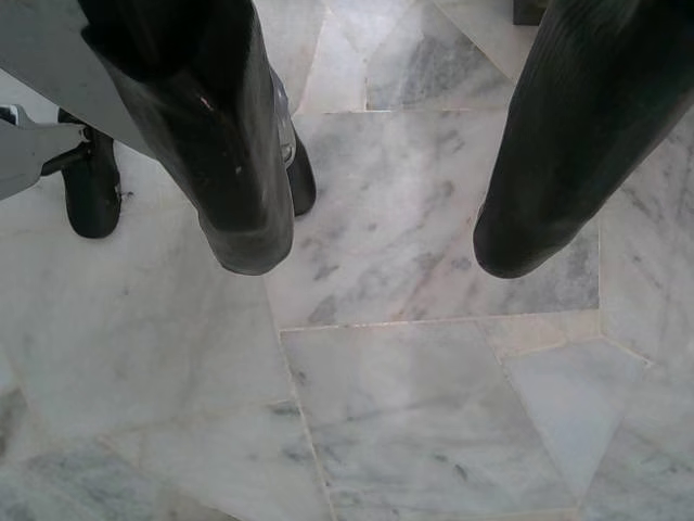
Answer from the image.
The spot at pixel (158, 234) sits 23.8 inches from the camera.
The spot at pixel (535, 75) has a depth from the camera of 2.7 inches.
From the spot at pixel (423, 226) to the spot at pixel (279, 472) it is 17.0 inches.
